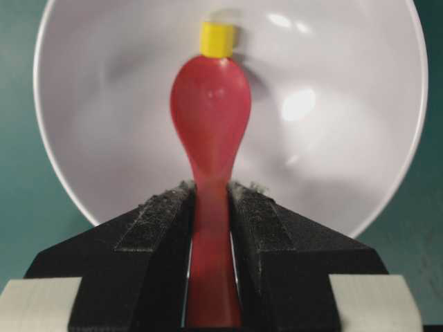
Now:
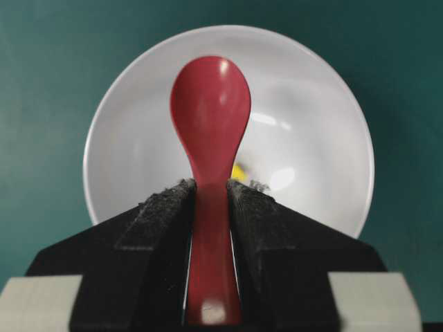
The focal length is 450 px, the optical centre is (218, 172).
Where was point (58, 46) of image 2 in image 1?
out of view
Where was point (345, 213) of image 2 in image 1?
[384, 147]
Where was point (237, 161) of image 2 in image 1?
hidden
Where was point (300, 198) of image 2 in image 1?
[324, 125]
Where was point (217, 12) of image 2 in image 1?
out of view
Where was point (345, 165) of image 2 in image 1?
[387, 82]
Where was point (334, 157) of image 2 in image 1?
[371, 71]
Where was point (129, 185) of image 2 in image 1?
[106, 117]
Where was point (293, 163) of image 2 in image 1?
[316, 79]
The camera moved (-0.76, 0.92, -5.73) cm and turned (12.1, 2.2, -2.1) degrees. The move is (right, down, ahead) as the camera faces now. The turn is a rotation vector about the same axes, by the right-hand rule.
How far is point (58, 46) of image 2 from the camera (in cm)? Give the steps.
In image 1: out of view, so can't triangulate
Depth by eye: about 31.4 cm
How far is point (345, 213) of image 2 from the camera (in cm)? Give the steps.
In image 1: (384, 147)
Lens distortion: small
Corrected for the turn = (384, 147) rotated by (-12.1, -2.2, 2.1) degrees = (365, 248)
Disparity in y = 248 - 213 = 35 px
Pixels from centre = 248 - 172 = 76 px
Depth = (focal length * move down - pixels from centre * move ahead) / disparity = (450 * 0.92 - 76 * (-5.73)) / 35 = (414 - (-435.48)) / 35 = 849.48 / 35 = 24.3 cm
